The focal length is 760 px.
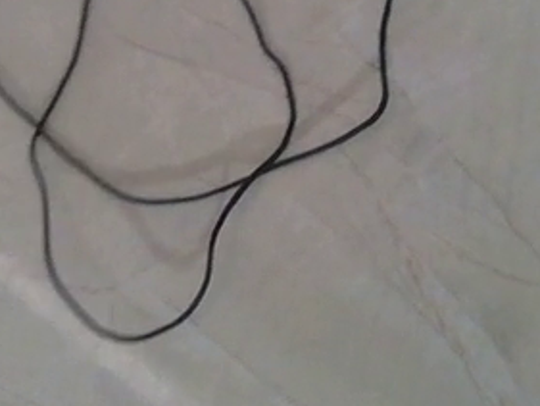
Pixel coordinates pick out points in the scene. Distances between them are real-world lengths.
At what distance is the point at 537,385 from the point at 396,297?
0.135ft

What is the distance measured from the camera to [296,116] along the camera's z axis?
226 mm

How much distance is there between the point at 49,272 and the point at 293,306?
80 mm

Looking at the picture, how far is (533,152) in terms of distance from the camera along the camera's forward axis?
0.693 ft

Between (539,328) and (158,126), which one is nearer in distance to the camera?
(539,328)

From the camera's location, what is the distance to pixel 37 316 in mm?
245

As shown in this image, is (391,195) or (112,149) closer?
(391,195)

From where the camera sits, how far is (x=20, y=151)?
9.75 inches

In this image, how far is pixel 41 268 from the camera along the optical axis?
0.245 m

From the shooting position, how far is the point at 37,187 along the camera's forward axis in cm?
24.6

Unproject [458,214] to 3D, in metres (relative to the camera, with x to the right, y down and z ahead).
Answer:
(0.051, 0.003, 0.216)

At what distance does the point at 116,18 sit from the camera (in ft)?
0.788

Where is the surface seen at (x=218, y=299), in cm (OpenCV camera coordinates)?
(-1.6, 2.8, 23.1)

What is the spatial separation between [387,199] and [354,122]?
0.024 m

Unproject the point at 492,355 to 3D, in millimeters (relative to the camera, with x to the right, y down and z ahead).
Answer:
(59, 40, 213)

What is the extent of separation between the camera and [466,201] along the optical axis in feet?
0.705

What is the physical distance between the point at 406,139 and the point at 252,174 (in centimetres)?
4.6

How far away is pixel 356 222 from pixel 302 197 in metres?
0.017

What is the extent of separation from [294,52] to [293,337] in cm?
8.4

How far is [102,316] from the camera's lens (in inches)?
9.43
